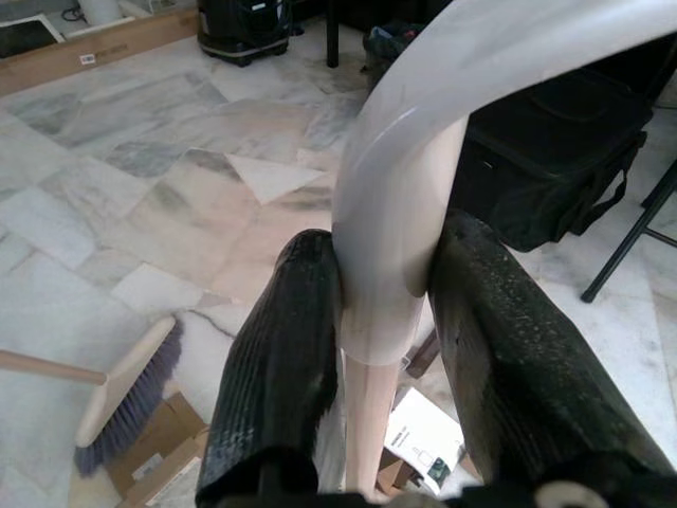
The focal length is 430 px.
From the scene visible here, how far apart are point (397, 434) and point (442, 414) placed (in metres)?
0.088

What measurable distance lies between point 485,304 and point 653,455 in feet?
0.112

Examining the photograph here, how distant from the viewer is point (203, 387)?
76.7 centimetres

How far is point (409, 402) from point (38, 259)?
87.2 centimetres

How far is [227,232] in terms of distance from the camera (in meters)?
1.014

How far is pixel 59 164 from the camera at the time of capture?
117.3 cm

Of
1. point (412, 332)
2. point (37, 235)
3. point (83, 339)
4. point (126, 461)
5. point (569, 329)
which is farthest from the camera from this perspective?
point (37, 235)

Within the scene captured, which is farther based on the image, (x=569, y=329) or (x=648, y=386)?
(x=648, y=386)

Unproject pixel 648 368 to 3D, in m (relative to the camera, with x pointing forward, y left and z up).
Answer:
(0.807, -0.594, -0.237)

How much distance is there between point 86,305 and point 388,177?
3.237 ft

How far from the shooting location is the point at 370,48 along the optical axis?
112.7 cm

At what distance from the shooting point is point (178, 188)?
1111mm

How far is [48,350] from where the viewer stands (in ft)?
2.691

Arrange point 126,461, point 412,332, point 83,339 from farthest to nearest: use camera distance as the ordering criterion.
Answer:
point 83,339
point 126,461
point 412,332

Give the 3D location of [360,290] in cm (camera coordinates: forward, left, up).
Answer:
(8.8, -0.4, -0.9)

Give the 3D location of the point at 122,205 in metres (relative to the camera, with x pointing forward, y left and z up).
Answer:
(1.067, 0.552, 0.102)

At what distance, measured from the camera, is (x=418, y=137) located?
0.201ft

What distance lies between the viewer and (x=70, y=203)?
107.1 centimetres

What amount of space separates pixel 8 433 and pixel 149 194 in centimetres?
59.7

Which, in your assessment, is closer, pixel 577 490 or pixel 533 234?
pixel 577 490

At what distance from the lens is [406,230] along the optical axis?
0.074 meters

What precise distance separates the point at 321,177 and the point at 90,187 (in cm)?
61.0

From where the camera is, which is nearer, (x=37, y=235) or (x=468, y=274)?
(x=468, y=274)
